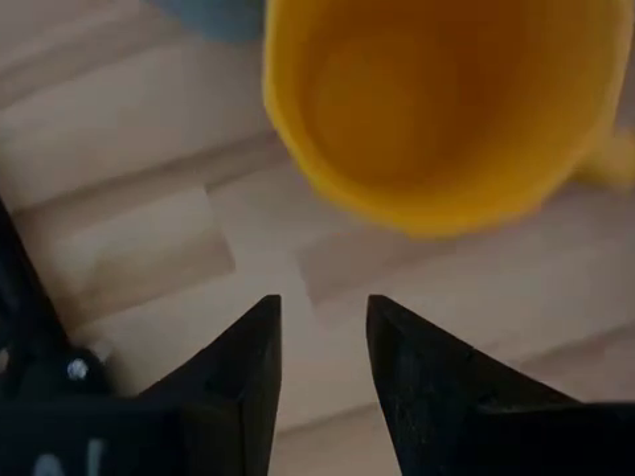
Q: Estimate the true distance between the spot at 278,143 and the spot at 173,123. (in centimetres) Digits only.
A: 5
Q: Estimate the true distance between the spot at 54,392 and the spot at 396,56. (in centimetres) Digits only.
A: 23
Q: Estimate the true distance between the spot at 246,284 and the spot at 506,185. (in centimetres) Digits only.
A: 14
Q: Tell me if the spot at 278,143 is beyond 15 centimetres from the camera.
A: yes
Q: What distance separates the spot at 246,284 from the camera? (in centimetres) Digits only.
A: 22
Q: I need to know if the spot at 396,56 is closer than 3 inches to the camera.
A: no
